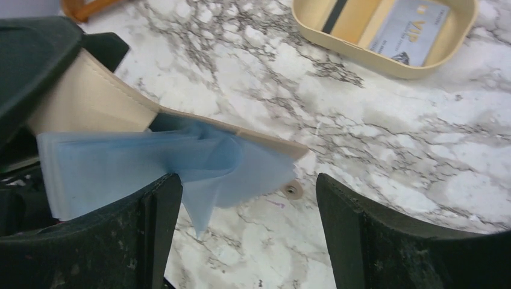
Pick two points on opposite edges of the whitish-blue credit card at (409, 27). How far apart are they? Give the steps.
Actual span: about 5.9 cm
Edges: (387, 17), (434, 40)
Apparent span = sqrt((434 - 387)^2 + (40 - 17)^2) = 52 px
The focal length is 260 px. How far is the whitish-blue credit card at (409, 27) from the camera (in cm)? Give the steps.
Depth = focal length * actual span / apparent span = 260 * 5.9 / 52 = 29.5 cm
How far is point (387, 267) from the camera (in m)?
0.068
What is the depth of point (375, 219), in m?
0.080
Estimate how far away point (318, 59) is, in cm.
34.4
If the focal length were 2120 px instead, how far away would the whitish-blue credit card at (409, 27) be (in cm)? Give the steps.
Depth = focal length * actual span / apparent span = 2120 * 5.9 / 52 = 240.5 cm
